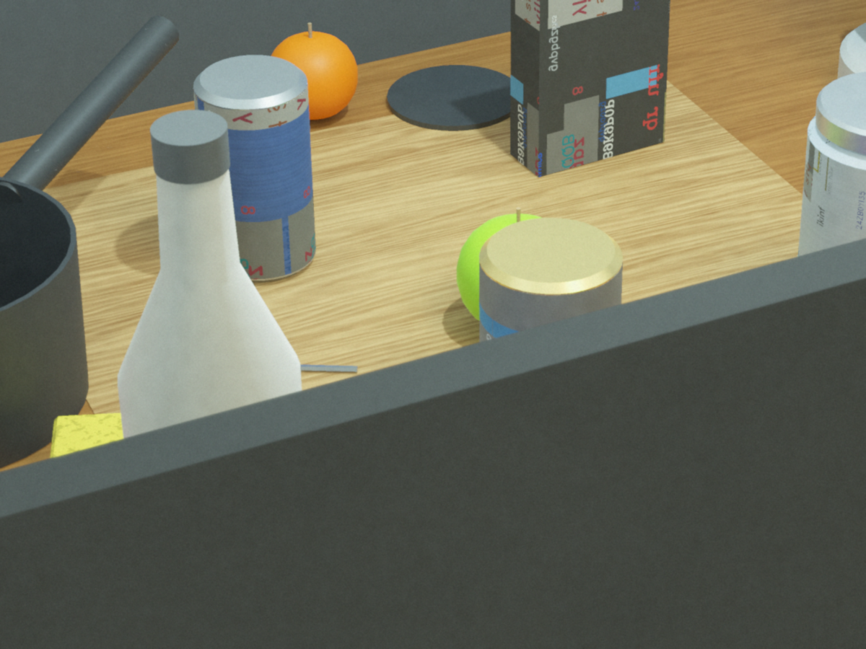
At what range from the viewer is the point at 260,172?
1.330 m

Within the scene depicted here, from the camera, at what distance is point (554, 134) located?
1.466 metres

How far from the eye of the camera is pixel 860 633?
78.5cm

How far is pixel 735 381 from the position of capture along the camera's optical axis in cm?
70.0

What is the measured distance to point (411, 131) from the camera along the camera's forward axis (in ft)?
5.033

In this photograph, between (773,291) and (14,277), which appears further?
(14,277)

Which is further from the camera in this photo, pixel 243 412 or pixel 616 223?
pixel 616 223

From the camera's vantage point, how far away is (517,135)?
1486mm

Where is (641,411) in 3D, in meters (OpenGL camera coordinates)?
(0.063, -0.026, -0.689)

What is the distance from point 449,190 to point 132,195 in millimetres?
202

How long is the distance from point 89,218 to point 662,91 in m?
0.377

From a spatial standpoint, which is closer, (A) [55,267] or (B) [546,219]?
(B) [546,219]

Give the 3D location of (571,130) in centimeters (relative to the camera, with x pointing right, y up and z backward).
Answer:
(8.8, 12.4, -147.1)

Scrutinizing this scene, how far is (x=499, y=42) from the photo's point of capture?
164.9 centimetres

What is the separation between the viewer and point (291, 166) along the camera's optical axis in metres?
1.337

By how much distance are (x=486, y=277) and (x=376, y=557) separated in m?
0.514

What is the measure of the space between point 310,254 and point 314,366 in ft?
0.373
